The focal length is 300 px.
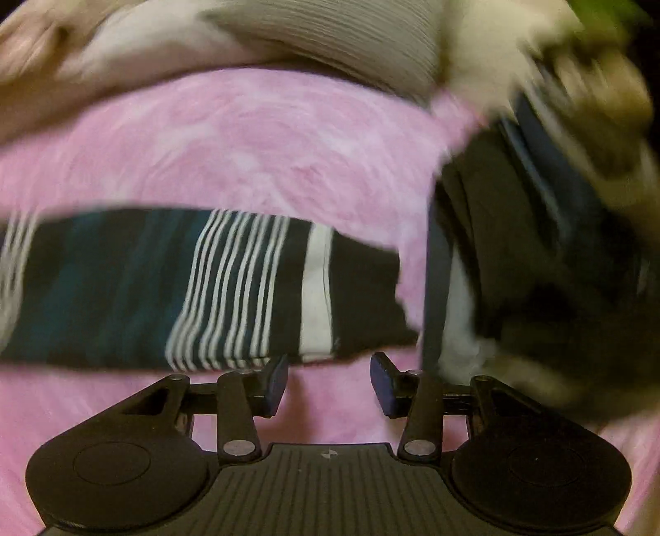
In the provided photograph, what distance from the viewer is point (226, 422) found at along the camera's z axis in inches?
2.66

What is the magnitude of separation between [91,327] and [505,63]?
2.346 ft

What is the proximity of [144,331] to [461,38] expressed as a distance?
0.681 meters

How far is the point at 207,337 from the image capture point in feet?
0.744

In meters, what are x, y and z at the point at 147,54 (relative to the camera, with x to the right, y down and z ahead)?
(-0.292, -0.387, 0.350)

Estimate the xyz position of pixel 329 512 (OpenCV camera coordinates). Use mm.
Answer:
(1, 38, 41)

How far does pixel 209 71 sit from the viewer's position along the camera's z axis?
42.7 cm

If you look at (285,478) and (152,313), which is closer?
(285,478)

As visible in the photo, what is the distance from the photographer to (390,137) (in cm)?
39.5

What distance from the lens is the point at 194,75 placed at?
0.418 meters

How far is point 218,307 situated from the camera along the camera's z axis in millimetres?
240

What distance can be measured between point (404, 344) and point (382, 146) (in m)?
0.271

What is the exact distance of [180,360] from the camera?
0.214 m

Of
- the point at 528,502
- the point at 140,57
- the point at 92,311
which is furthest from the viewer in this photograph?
the point at 140,57

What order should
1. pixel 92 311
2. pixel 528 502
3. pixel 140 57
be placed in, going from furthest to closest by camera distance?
pixel 140 57 > pixel 92 311 > pixel 528 502

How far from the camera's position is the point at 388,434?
8.17 inches

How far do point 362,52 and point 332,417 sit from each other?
523 mm

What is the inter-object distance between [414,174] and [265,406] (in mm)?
348

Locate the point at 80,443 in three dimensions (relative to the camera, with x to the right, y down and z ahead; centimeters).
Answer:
(-5.3, 3.5, 4.6)

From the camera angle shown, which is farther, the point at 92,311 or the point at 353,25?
the point at 353,25

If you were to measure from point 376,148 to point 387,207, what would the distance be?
0.111 m

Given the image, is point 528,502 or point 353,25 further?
point 353,25

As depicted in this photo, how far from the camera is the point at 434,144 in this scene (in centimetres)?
40.3
